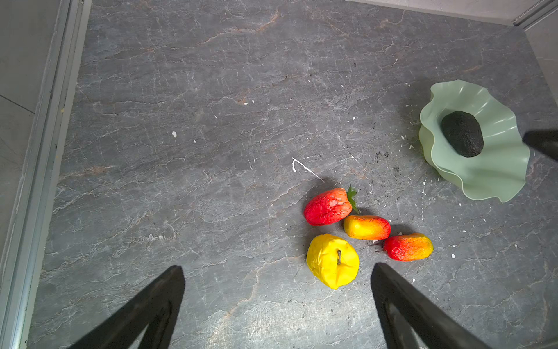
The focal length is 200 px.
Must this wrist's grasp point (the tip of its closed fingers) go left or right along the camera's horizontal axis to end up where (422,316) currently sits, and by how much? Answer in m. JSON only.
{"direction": "right", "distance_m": 0.048}

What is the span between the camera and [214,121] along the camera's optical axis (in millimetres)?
336

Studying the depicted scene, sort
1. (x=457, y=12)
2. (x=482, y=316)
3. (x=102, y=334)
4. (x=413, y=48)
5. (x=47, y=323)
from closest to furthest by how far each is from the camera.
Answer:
(x=102, y=334)
(x=47, y=323)
(x=482, y=316)
(x=413, y=48)
(x=457, y=12)

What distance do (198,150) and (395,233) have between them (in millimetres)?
372

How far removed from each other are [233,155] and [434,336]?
0.305 metres

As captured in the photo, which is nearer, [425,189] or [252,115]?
[252,115]

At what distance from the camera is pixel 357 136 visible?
0.384 m

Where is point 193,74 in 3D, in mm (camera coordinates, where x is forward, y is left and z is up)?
(348, 151, 157)

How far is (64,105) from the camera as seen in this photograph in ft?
0.976

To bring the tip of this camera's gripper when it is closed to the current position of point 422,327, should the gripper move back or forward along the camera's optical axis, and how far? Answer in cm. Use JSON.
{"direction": "back", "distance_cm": 3.0}

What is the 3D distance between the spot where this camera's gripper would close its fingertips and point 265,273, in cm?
22.9

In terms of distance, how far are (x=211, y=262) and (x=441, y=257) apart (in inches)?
16.00

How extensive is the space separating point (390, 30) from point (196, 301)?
64.9 cm

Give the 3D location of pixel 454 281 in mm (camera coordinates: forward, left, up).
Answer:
(353, -318, -191)

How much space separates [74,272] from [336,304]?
370 millimetres

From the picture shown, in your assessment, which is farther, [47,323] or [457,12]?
[457,12]

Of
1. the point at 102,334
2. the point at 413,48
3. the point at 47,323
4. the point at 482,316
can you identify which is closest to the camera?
the point at 102,334

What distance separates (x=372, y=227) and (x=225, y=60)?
0.378 m

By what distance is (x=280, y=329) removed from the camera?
11.28 inches

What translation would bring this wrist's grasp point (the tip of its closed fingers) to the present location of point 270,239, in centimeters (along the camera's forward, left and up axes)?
(21.7, 1.2, -5.4)

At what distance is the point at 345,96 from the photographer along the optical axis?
1.313 feet

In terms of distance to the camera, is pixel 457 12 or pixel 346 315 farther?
pixel 457 12

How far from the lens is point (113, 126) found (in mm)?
304

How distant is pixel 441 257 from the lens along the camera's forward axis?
0.359 meters

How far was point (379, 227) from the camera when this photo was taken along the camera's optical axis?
0.318 meters

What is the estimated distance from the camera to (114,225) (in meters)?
0.276

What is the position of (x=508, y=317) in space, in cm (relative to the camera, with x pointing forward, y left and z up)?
(35.6, -41.9, -25.5)
